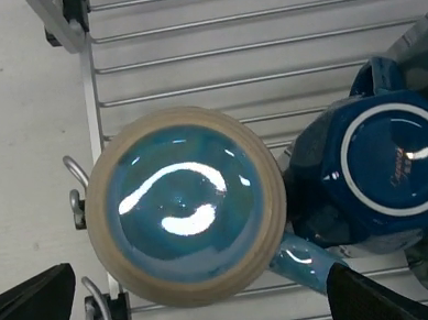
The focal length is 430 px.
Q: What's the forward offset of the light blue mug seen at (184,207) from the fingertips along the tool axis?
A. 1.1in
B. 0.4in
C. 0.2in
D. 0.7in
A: A
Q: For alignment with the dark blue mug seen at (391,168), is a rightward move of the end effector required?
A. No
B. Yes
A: B
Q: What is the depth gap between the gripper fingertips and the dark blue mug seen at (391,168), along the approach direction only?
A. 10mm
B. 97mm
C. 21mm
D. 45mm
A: D
